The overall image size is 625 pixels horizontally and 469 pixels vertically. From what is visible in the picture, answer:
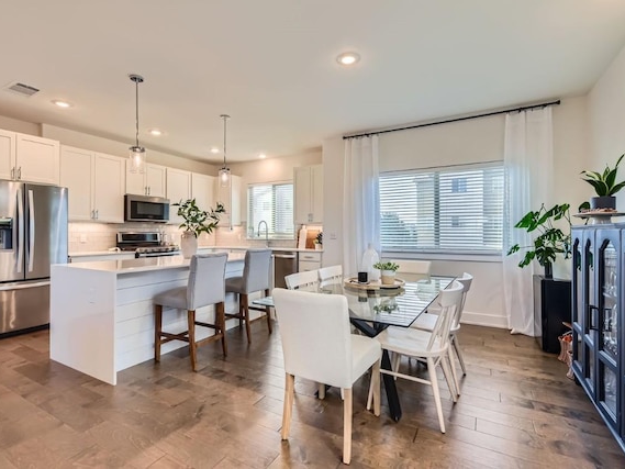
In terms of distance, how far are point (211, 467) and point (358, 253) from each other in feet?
11.5

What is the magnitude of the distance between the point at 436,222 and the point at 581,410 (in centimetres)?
272

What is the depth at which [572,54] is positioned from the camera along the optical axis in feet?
9.47

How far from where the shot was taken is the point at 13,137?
375 cm

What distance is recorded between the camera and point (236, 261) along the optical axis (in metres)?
4.03

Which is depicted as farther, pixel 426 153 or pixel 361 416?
pixel 426 153

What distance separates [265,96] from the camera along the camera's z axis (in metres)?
3.61

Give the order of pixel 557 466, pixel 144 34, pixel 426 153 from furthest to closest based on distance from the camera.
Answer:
pixel 426 153 → pixel 144 34 → pixel 557 466

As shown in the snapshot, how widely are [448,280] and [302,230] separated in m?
3.23

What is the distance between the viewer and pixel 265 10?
2221mm

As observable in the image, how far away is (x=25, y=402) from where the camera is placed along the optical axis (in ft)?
7.32

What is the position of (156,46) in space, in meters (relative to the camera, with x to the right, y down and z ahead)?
(-1.23, -1.48, 2.61)

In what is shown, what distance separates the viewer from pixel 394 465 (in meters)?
1.70

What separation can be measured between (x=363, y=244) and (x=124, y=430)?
356cm

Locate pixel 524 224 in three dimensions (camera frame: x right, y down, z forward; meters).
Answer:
(2.19, -0.10, 3.57)

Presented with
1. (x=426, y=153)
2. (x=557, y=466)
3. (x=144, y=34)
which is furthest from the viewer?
(x=426, y=153)

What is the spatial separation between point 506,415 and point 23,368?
3752 mm

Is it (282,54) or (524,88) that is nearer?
(282,54)

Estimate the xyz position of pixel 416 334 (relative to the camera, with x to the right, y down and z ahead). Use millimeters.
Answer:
(739, 711, 2417)

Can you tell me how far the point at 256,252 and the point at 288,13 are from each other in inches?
87.9

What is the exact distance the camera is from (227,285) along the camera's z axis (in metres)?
3.70

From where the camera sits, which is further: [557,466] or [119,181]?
[119,181]

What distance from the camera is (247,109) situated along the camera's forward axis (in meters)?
3.98
